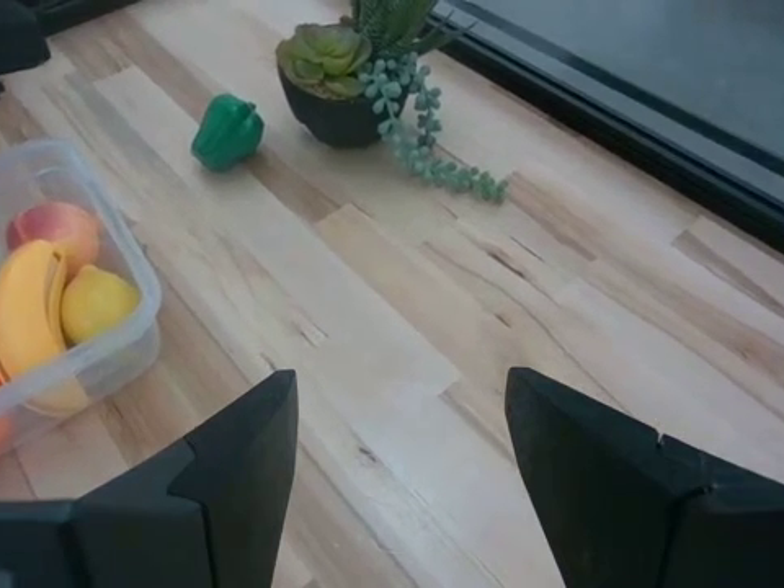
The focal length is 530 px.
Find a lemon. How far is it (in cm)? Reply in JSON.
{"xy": [98, 299], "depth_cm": 29.2}
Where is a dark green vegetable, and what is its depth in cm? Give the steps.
Position in the image: (229, 136)
Edges: (215, 170), (244, 101)
Size in the image = √((244 − 215)² + (170 − 101)²) = 75 px
True size ≈ 5.4 cm
Depth = focal length × true size ÷ size in the image = 530 × 5.4 ÷ 75 = 38.2 cm
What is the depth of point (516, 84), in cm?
44.8
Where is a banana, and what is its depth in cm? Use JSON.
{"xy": [22, 319], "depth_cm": 26.9}
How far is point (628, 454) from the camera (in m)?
0.067
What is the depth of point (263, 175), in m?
0.405
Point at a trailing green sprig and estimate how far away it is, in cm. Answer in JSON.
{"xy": [392, 79], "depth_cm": 36.9}
